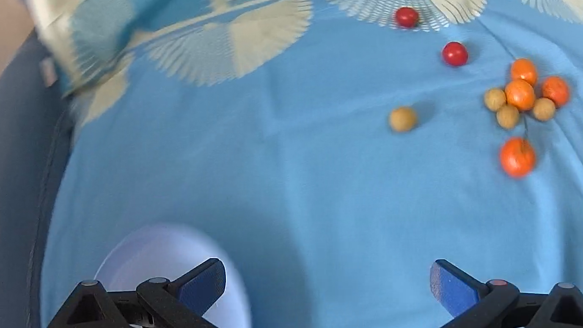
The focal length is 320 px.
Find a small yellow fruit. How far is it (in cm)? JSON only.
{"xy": [402, 119], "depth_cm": 30.6}
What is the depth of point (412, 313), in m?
0.24
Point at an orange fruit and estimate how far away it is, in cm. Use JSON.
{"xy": [520, 95], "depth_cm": 29.4}
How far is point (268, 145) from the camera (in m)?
0.33
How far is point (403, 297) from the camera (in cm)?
24.3
